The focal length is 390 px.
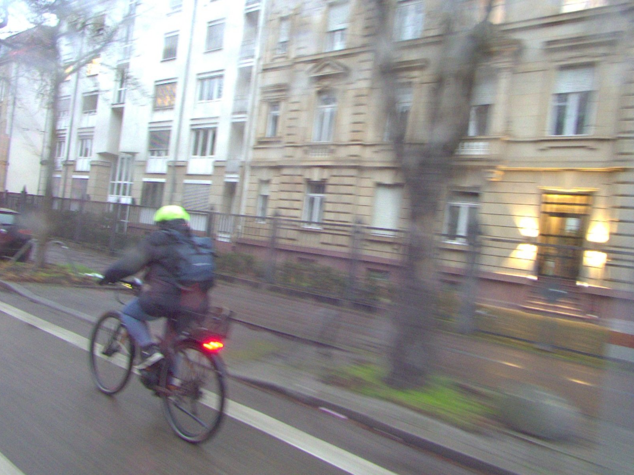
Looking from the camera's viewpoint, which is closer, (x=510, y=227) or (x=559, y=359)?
(x=559, y=359)

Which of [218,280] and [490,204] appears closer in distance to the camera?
[218,280]

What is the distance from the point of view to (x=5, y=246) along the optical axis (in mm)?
10424

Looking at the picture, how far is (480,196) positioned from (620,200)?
3.99 meters

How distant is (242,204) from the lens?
19457 millimetres

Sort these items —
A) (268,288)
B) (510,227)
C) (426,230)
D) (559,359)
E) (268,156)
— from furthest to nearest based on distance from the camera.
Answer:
(268,156) → (510,227) → (268,288) → (559,359) → (426,230)

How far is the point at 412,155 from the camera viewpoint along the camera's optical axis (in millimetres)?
4264

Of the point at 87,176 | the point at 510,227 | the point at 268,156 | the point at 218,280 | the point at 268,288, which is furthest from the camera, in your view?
the point at 87,176

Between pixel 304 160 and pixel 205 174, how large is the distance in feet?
21.9

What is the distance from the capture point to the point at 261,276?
37.0 ft

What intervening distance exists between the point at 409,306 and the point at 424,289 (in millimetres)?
248

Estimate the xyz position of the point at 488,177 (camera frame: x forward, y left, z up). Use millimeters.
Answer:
(13167, -5801, 1962)

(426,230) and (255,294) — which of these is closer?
(426,230)

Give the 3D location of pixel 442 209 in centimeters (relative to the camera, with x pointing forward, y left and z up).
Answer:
(429, -138, 29)

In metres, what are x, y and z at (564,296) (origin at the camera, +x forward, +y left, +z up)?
(7.10, -4.57, -1.05)

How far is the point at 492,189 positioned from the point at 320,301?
768 cm

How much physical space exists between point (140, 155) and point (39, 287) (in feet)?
58.8

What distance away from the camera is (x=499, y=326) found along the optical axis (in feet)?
29.7

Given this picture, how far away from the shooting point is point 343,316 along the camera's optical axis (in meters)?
8.52

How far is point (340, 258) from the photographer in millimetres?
16063

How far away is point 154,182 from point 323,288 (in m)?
15.7

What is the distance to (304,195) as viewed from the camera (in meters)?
17.5

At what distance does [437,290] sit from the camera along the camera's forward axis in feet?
13.9
